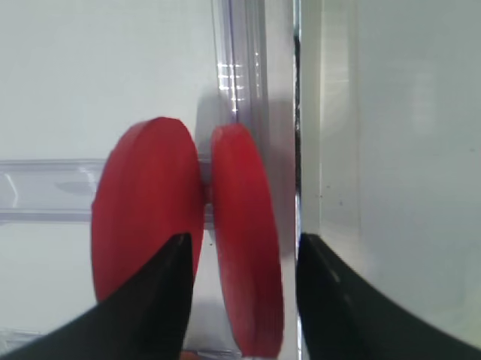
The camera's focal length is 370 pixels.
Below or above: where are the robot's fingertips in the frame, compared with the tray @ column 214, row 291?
The robot's fingertips appear above the tray @ column 214, row 291 in the frame.
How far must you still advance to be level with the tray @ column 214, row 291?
Roughly 2.3 inches ahead of the tips.
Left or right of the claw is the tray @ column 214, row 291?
Looks like left.
